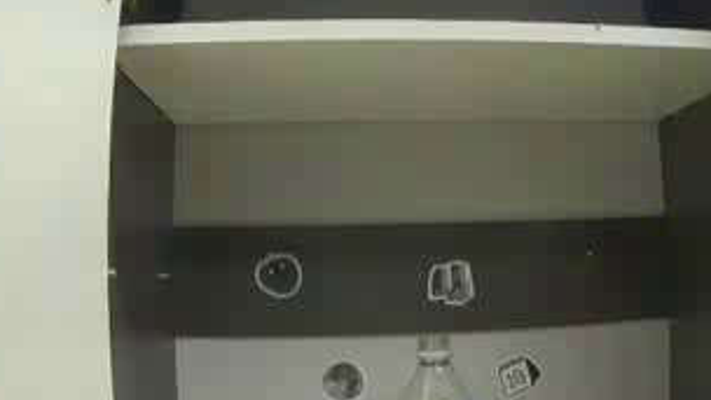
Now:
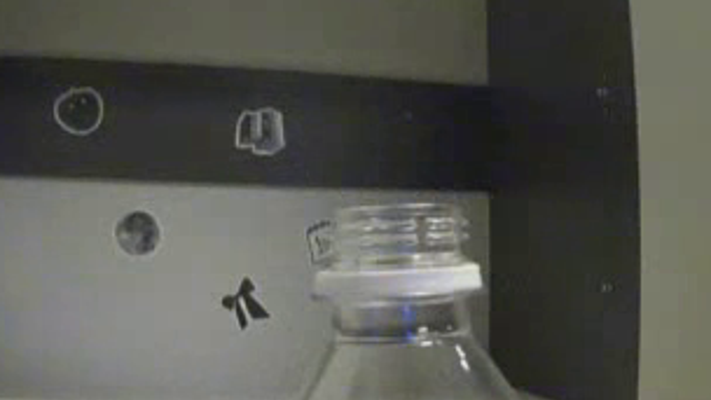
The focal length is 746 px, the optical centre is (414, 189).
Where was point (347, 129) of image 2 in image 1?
[533, 274]
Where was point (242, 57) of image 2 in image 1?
[428, 209]
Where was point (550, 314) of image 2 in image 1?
out of view
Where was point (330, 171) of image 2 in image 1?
[519, 315]
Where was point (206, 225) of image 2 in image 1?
[406, 371]
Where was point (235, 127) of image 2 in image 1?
[426, 281]
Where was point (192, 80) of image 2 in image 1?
[383, 236]
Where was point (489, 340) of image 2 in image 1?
out of view
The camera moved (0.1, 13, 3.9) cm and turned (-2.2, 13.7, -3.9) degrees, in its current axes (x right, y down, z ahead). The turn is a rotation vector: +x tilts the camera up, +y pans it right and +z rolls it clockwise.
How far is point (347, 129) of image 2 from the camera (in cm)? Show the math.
Match in image 1: (533, 274)
Lens distortion: too large to triangulate
Depth by eye ~ 70.8 cm
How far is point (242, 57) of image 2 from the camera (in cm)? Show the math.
Match in image 1: (428, 209)
Lens distortion: too large to triangulate
Depth by eye ~ 68.1 cm
